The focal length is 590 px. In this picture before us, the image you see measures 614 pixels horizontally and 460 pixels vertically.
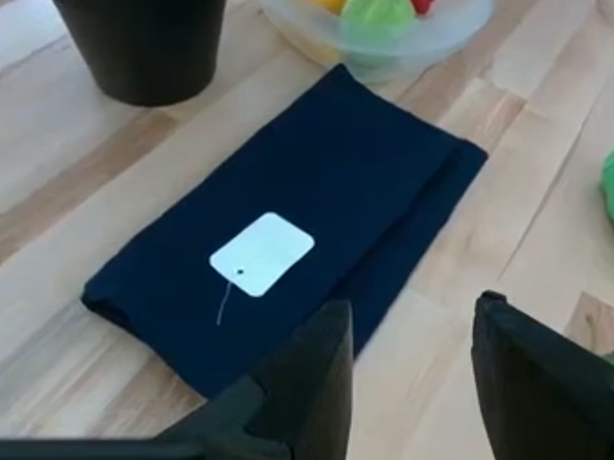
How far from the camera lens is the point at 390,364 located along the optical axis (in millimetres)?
289

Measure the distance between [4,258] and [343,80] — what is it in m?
0.23

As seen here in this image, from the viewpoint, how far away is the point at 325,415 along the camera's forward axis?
0.07 metres

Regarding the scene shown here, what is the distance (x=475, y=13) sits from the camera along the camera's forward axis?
41.3 centimetres

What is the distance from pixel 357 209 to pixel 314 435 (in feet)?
0.91

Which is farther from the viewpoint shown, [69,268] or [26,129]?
[26,129]

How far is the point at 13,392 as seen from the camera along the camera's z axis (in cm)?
27.2

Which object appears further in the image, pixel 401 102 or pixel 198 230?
pixel 401 102

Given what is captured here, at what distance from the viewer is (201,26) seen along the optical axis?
1.183 ft

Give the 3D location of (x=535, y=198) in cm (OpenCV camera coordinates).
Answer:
(14.7, -2.0, 36.6)

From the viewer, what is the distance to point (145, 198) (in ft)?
1.14

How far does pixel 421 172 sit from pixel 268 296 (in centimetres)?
13.0

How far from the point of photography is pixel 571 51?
477 millimetres

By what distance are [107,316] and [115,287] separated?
0.02 meters

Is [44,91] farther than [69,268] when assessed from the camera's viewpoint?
Yes

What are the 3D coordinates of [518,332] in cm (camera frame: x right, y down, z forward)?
(3.2, 1.5, 8.6)

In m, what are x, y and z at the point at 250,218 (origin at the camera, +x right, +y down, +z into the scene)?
(-0.030, -0.007, 0.328)

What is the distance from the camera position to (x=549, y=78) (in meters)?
0.45

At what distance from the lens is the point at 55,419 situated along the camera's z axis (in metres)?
0.27

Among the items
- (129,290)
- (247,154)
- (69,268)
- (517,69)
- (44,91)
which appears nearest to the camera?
(129,290)

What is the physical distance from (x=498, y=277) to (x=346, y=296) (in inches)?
3.56

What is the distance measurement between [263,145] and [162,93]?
3.15 inches

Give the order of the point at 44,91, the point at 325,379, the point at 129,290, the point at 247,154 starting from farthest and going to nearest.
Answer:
the point at 44,91, the point at 247,154, the point at 129,290, the point at 325,379
